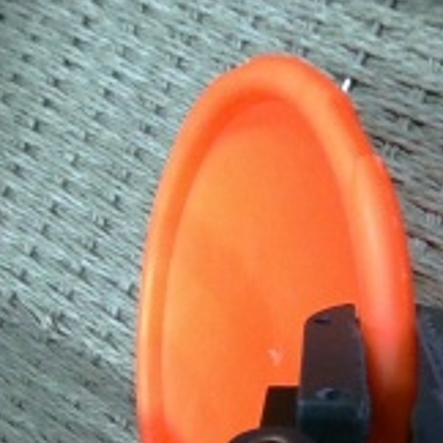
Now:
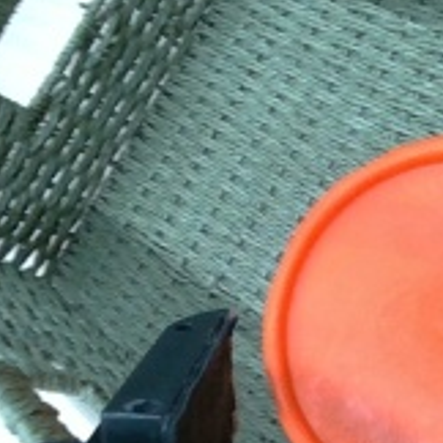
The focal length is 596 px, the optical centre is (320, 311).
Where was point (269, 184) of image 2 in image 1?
[111, 193]
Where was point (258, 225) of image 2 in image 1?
[101, 247]
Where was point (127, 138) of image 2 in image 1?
out of view
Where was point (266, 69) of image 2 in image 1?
[96, 37]
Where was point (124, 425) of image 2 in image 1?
on the gripper
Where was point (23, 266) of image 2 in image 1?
out of view
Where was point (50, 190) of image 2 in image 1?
out of view
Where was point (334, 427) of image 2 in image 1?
out of view
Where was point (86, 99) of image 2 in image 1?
out of view
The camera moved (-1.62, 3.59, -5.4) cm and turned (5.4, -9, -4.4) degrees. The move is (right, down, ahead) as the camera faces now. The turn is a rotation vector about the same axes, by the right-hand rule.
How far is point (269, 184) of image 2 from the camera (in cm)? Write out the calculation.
Match in image 1: (111, 193)
Lens distortion: small
Without the rotation = (111, 193) rotated by (-5.4, 9, 4.4) degrees = (221, 243)
Parallax in y = 243 − 184 = 59 px
Pixels from centre = 243 − 311 = -68 px
Depth = (focal length × move down − pixels from centre × move ahead) ÷ parallax = (596 × 3.59 − (-68) × (-5.4)) ÷ 59 = (2139.64 − 367.2) ÷ 59 = 1772.44 ÷ 59 = 30.0 cm
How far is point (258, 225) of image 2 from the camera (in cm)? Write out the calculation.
Match in image 1: (101, 247)
Lens distortion: small
Without the rotation = (101, 247) rotated by (-5.4, 9, 4.4) degrees = (206, 293)
Parallax in y = 293 − 225 = 68 px
Pixels from centre = 293 − 311 = -18 px
Depth = (focal length × move down − pixels from centre × move ahead) ÷ parallax = (596 × 3.59 − (-18) × (-5.4)) ÷ 68 = (2139.64 − 97.2) ÷ 68 = 2042.44 ÷ 68 = 30.0 cm
